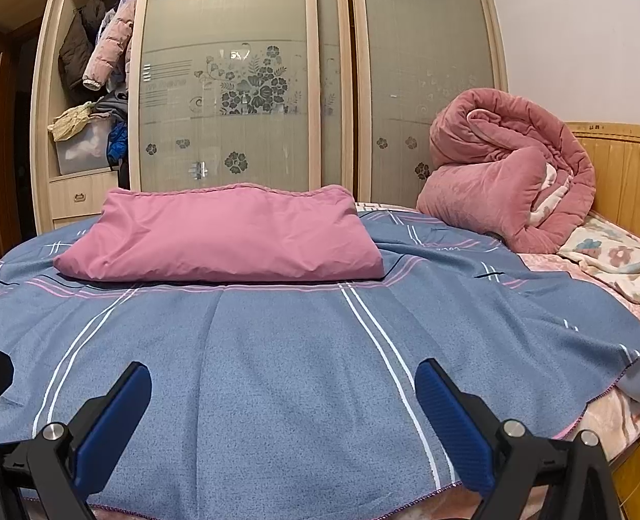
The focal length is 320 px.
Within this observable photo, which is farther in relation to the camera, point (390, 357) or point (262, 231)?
point (262, 231)

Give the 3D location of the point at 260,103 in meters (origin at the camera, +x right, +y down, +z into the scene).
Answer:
(-0.234, -0.660, 1.192)

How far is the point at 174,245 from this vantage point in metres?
0.442

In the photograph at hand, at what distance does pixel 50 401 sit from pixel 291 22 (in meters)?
1.490

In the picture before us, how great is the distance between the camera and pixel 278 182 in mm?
1305

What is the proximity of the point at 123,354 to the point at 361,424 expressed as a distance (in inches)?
8.88

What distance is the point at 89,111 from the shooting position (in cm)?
108.8

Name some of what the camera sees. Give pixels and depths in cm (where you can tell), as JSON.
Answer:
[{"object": "floral blanket", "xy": [622, 263]}, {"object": "wooden headboard", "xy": [638, 185]}, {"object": "bed", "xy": [270, 360], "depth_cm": 27.6}]

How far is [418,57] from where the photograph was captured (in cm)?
122.8

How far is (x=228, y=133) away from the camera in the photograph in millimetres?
1205

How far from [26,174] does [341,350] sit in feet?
9.528

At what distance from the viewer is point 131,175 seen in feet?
3.789

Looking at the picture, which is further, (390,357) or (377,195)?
(377,195)

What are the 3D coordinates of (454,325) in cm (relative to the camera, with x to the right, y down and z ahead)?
(15.3, 7.2, 32.8)

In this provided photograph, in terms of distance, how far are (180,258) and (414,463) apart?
1.300ft

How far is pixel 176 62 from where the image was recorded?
1.062 m

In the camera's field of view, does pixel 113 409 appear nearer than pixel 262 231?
Yes

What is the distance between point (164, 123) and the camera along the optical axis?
1134 millimetres
